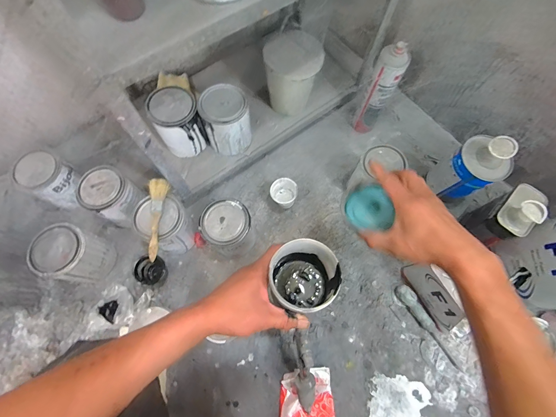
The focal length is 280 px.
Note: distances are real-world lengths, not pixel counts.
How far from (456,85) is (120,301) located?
934mm

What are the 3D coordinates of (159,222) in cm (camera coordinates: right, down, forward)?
(-24.3, 2.9, 57.0)

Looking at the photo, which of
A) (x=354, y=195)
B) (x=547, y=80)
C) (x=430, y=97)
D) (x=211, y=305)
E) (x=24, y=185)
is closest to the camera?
(x=211, y=305)

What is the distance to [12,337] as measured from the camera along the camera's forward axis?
0.630 meters

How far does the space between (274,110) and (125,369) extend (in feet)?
2.144

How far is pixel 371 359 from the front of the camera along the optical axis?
0.617 meters

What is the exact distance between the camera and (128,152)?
0.777 m

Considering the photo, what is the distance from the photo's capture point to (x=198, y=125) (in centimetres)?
63.1

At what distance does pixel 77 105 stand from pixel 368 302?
0.883 meters

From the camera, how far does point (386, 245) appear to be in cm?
37.7

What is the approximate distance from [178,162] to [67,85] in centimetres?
32.1

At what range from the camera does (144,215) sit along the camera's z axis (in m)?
0.578

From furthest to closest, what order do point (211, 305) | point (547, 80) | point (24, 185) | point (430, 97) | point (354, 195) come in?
point (430, 97), point (24, 185), point (547, 80), point (354, 195), point (211, 305)

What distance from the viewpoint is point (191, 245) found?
0.691 meters

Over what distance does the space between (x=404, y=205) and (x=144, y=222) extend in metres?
0.489

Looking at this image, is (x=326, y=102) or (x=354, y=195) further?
(x=326, y=102)

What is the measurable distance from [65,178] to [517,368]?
33.28 inches

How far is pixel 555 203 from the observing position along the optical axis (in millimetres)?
654

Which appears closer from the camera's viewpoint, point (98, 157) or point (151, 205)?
point (151, 205)

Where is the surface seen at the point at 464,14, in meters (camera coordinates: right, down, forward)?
(0.386, -0.401, 0.574)

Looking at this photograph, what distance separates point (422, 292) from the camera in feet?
2.037

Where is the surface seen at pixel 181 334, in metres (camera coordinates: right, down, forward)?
(-0.108, 0.140, 0.308)
